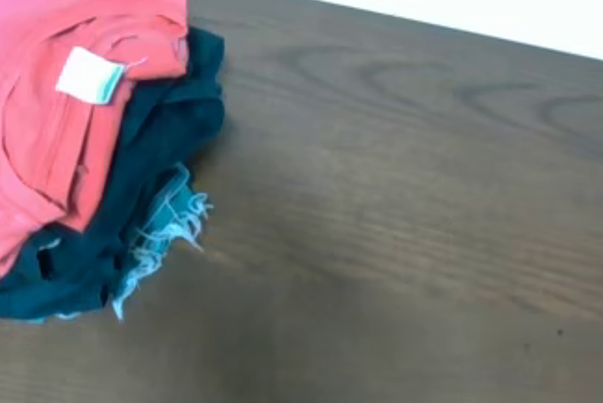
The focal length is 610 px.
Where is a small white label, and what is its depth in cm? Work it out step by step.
Location: (88, 78)
Edges: (63, 66), (114, 88)
Span in pixels = √((114 - 63)² + (88 - 66)²) = 56 px
True span ≈ 3.6 cm
Distance = focal length × true span / span in pixels = 610 × 3.6 / 56 = 39.2 cm
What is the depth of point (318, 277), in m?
0.531
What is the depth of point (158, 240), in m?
0.492
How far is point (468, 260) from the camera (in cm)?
56.6
